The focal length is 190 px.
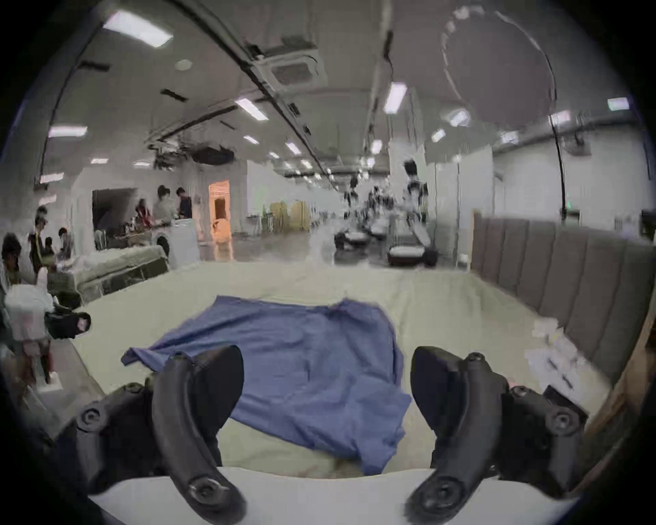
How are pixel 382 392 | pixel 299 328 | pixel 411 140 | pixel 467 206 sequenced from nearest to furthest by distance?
pixel 382 392, pixel 299 328, pixel 467 206, pixel 411 140

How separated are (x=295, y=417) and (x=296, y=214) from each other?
26.863 ft

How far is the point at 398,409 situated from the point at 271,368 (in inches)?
10.44

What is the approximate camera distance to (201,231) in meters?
6.728

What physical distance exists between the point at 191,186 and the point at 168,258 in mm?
5913

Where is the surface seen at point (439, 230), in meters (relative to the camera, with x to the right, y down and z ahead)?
(2.328, -0.675, 3.580)

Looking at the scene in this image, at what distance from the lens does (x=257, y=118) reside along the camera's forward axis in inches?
151.64

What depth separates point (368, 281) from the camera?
0.919 metres

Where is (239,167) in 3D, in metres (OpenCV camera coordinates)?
(-3.408, -3.660, 6.384)

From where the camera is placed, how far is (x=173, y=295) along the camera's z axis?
69.1cm

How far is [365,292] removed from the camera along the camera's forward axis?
0.782 metres

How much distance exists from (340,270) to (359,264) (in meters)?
2.030

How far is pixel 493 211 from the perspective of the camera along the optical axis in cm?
185.0

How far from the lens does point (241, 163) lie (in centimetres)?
633.4

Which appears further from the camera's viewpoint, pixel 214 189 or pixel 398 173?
pixel 214 189

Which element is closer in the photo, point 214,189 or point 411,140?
point 411,140

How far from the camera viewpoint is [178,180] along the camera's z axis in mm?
5898

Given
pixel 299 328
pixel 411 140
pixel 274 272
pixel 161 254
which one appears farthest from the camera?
pixel 411 140

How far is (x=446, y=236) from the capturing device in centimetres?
327.7

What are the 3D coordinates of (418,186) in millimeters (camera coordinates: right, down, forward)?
(1150, -982, 2189)

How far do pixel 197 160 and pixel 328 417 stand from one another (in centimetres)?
809.6

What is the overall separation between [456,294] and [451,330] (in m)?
0.299

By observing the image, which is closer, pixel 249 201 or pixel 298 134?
pixel 298 134
